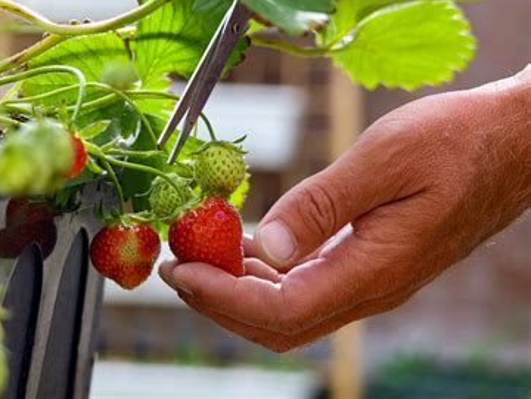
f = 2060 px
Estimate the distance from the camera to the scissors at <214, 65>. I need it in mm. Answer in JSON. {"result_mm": 847}
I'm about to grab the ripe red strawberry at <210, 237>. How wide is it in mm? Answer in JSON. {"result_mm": 30}
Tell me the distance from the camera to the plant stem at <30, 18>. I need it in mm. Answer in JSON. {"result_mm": 829}
